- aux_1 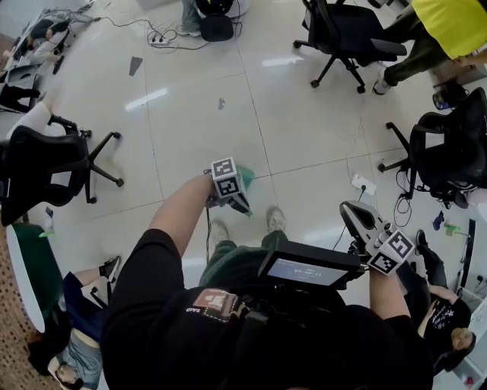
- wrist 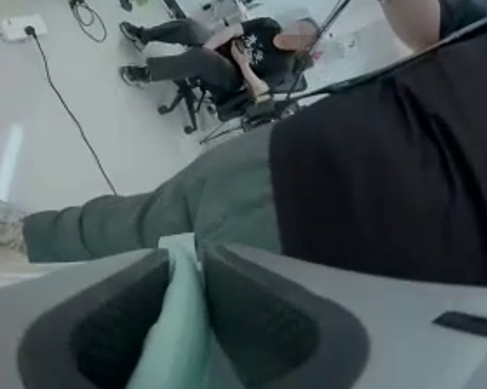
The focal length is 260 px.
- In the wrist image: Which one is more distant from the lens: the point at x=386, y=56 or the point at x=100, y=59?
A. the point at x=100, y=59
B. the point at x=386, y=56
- B
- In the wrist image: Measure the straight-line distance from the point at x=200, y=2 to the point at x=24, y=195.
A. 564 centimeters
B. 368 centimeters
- A
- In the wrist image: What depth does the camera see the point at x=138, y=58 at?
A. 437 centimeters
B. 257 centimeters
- B
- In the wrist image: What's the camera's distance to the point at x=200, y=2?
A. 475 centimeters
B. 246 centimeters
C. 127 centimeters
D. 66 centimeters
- A
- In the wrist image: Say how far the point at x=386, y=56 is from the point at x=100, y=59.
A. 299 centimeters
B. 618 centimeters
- B
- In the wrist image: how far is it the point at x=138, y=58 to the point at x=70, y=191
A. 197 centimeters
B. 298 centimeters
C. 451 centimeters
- A
